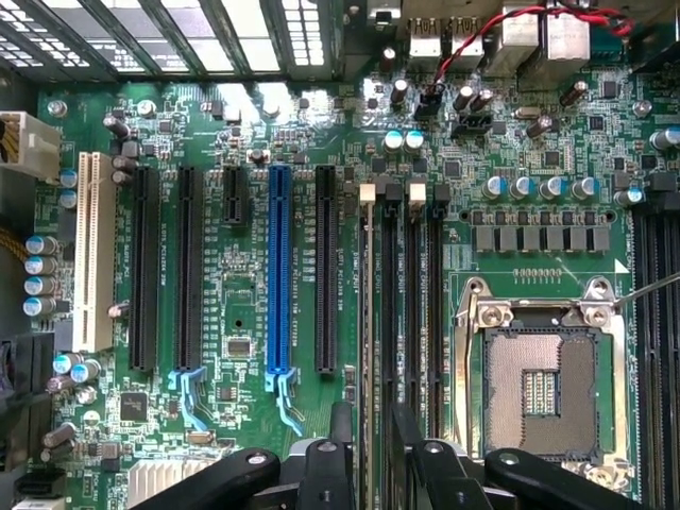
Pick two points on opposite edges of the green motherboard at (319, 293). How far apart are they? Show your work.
Actual span ≈ 23.8 cm
Opposite edges: (110, 301), (632, 282)
Apparent span = √((632 - 110)² + (301 - 282)²) = 522 px
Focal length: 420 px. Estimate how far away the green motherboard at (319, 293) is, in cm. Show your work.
Distance = focal length · actual span / apparent span = 420 · 23.8 / 522 = 19.1 cm
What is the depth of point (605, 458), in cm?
18.3
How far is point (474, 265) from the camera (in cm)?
18.9
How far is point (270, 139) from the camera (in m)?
0.194
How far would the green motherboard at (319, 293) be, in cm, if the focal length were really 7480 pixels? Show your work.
Distance = focal length · actual span / apparent span = 7480 · 23.8 / 522 = 341.0 cm
